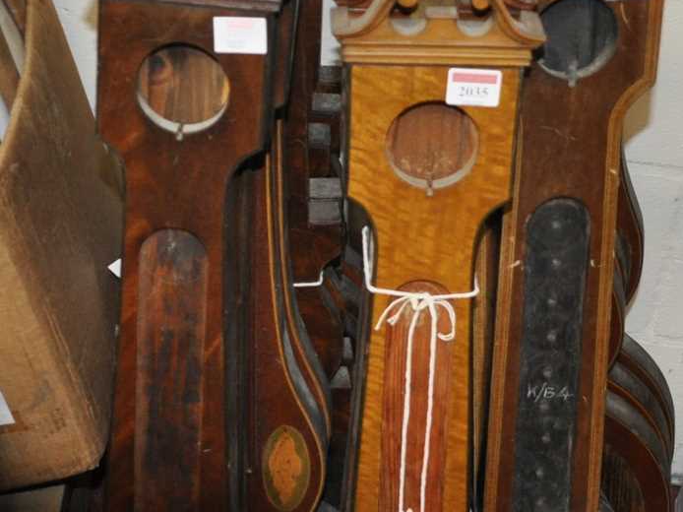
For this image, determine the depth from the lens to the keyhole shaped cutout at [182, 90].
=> 198.6cm.
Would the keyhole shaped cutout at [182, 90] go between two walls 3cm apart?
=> Nope.
